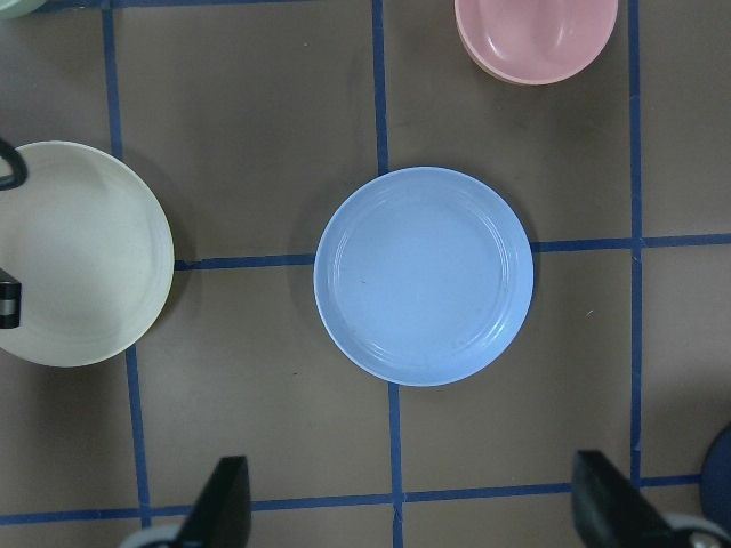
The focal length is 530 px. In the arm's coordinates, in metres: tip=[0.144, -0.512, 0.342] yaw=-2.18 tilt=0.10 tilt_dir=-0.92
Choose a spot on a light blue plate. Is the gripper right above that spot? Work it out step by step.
Light blue plate: pixel (425, 262)
Spot straight below the gripper: (372, 328)
Gap right in the image ≈ 0.052 m
Gap up in the image ≈ 0.062 m
Image right, in the arm's axes = (cos(yaw), sin(yaw)) = (cos(-2.18), sin(-2.18)) = (-0.572, -0.820)
Image up, in the arm's axes = (-sin(yaw), cos(yaw)) = (0.820, -0.572)
Move = gap right × image right + gap up × image up = 0.052 × (-0.572, -0.820) + 0.062 × (0.820, -0.572) = (0.021, -0.078) m
Target = tip + move = (0.144, -0.512) + (0.021, -0.078) = (0.165, -0.590) m
Distance to move = √(0.021² + (-0.078)²) = 0.081 m
Lined up (within 0.02 m)? 0.081 ≥ 0.02, so no
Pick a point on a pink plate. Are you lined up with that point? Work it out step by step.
Pink plate: pixel (521, 40)
Spot straight below the gripper: (372, 328)
Gap right in the image ≈ 0.142 m
Gap up in the image ≈ 0.261 m
Image right, in the arm's axes = (cos(yaw), sin(yaw)) = (cos(-2.18), sin(-2.18)) = (-0.572, -0.820)
Image up, in the arm's axes = (-sin(yaw), cos(yaw)) = (0.820, -0.572)
Move = gap right × image right + gap up × image up = 0.142 × (-0.572, -0.820) + 0.261 × (0.820, -0.572) = (0.133, -0.266) m
Target = tip + move = (0.144, -0.512) + (0.133, -0.266) = (0.277, -0.778) m
Distance to move = √(0.133² + (-0.266)²) = 0.297 m
Lined up (within 0.02 m)? 0.297 ≥ 0.02, so no
